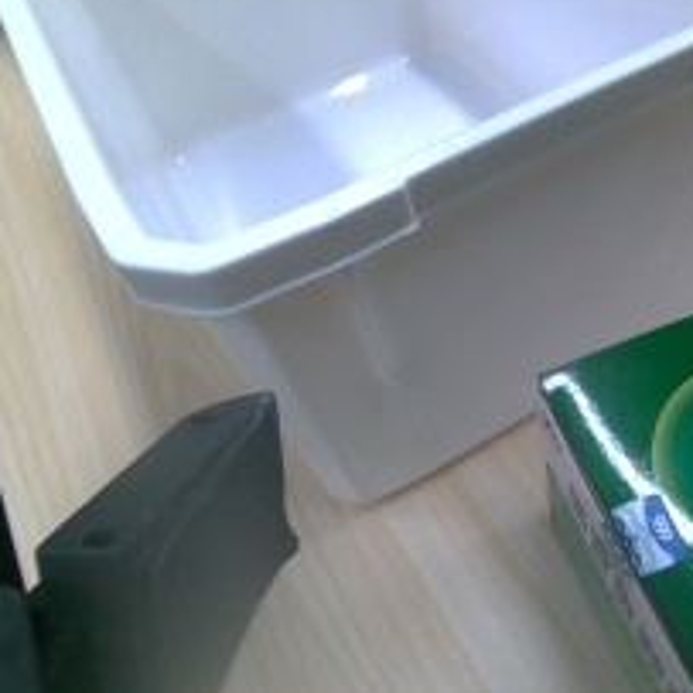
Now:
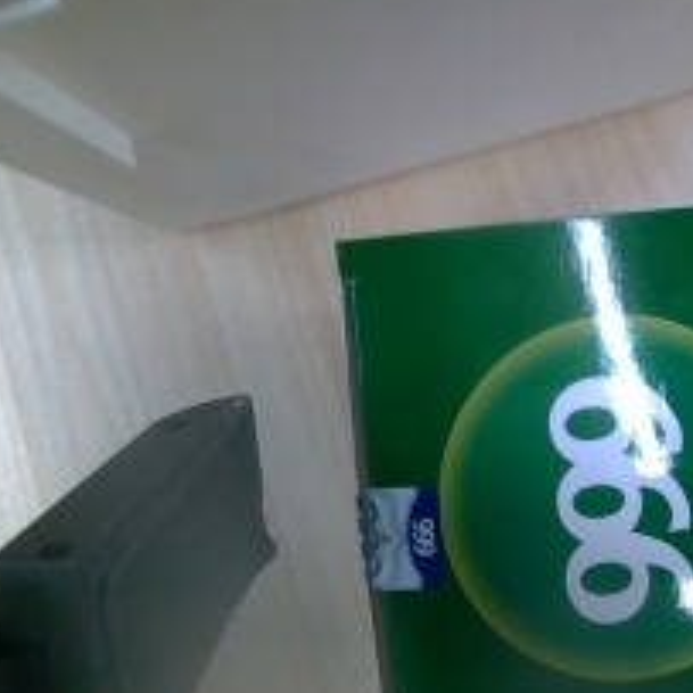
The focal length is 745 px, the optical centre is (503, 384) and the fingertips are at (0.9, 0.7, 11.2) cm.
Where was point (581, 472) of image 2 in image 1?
out of view
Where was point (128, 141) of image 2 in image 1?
[391, 370]
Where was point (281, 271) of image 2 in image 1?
[453, 516]
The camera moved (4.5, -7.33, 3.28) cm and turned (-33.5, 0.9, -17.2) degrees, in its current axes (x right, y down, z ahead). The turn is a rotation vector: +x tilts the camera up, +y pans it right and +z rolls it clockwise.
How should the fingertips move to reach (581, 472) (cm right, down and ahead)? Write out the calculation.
In image 1: out of view, so can't triangulate
Depth: about 11.2 cm
Right of the camera = (x - centre x) * depth / focal length = (581 - 503) * 11.2 / 745 = 1.2 cm
Down from the camera = (y - centre y) * depth / focal length = (472 - 384) * 11.2 / 745 = 1.3 cm
Offset = (right, down, depth) - fingertips = (1.2, 1.3, 11.2) - (0.9, 0.7, 11.2) = (0.3, 0.6, 0.0) cm
Between the fingers? yes
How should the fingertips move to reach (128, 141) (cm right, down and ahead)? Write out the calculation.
In image 1: (391, 370)
Lens distortion: small
With the camera's turn undone = (391, 370) rotated by (33.5, -0.9, 17.2) degrees = (440, -170)
Parallax in x = 440 - 128 = 312 px
Pixels from centre = 440 - 503 = -63 px
Depth = (focal length * move right - pixels from centre * move ahead) / parallax = (745 * 4.5 - (-63) * 3.28) / 312 = (3352.5 - (-206.64)) / 312 = 3559.14 / 312 = 11.4 cm
Right of the camera = (x - centre x) * depth / focal length = (128 - 503) * 11.4 / 745 = -5.7 cm
Down from the camera = (y - centre y) * depth / focal length = (141 - 384) * 11.4 / 745 = -3.7 cm
Offset = (right, down, depth) - fingertips = (-5.7, -3.7, 11.4) - (0.9, 0.7, 11.2) = (-6.6, -4.4, 0.2) cm
Between the fingers? no
